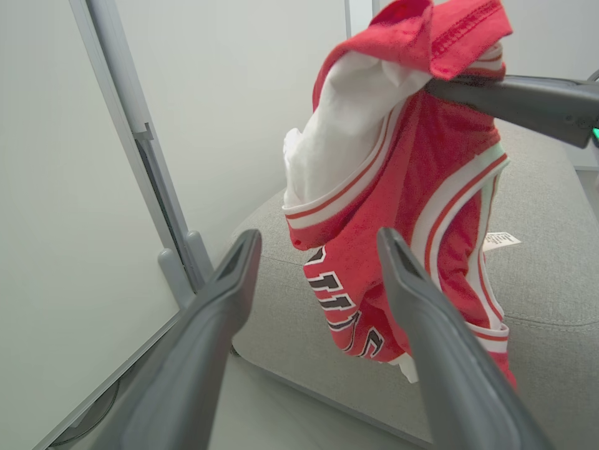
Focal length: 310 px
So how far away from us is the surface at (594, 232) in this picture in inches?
roughly 13.7in

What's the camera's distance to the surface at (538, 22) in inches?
roughly 39.9in

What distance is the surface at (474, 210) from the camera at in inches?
roughly 7.2in

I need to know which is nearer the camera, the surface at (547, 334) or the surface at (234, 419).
the surface at (547, 334)

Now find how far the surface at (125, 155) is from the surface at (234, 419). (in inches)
roughly 21.6in

